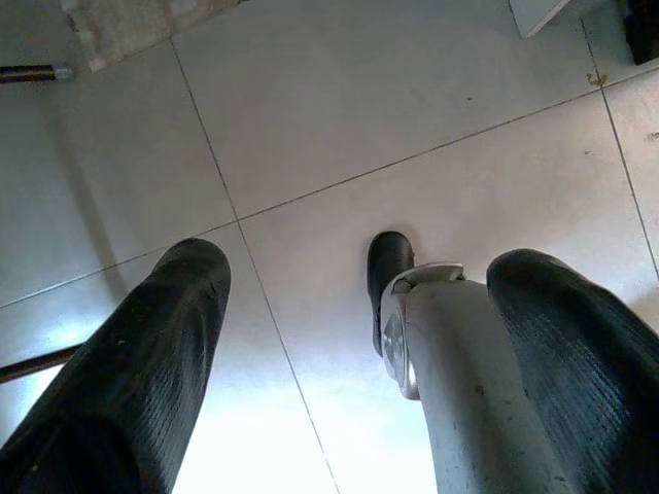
Is the spot at pixel (546, 270) out past 2 inches from the camera? Reply YES or NO.
YES.

Work out how far the spot at pixel (375, 459) is from the spot at pixel (170, 385). (in inches) Tell me briefly.
Roughly 26.9 inches in a straight line.

What distance is the spot at pixel (207, 113) from the camera at, in inches? Tell me briefly.
24.1 inches or so.

Which one's nearer, the spot at pixel (375, 459) or the spot at pixel (170, 385)? Tell me briefly.
The spot at pixel (170, 385), I think.

Estimate how far from the lens the spot at pixel (266, 374) is. (in inches) Tell me briefly.
Estimated at 25.8 inches.

